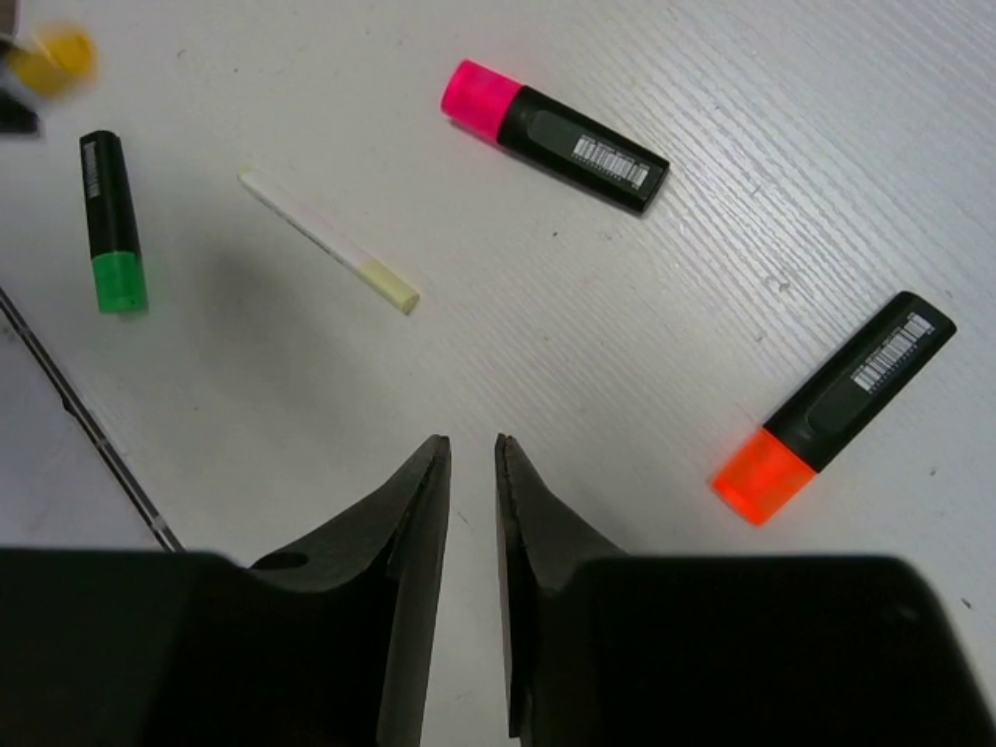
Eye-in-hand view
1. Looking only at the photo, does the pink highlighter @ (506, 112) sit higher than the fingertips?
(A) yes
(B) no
A
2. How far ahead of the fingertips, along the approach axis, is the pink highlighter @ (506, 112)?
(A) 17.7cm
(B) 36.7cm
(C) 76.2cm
A
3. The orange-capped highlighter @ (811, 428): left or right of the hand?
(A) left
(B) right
B
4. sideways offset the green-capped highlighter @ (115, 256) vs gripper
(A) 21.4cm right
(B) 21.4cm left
B
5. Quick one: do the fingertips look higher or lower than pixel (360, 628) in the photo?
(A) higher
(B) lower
A
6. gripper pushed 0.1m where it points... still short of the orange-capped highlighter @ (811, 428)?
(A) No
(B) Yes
A
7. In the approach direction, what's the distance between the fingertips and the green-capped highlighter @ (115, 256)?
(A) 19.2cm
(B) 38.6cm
A
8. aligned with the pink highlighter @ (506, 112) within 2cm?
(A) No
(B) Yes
B
